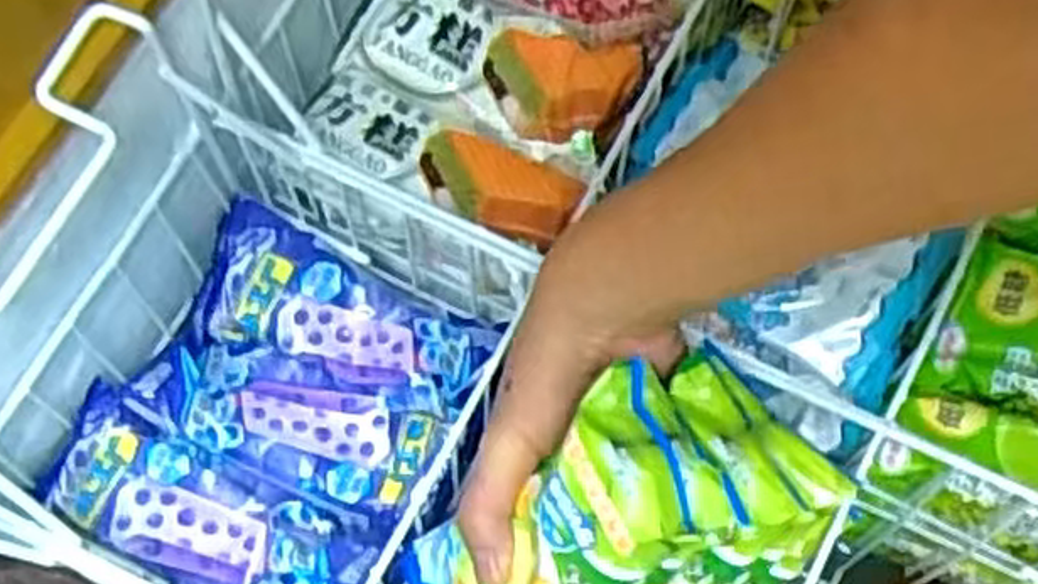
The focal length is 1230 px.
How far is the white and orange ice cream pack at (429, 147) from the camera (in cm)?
63.7
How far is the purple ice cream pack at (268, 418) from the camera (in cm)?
62.1
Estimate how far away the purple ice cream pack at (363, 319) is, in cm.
63.3
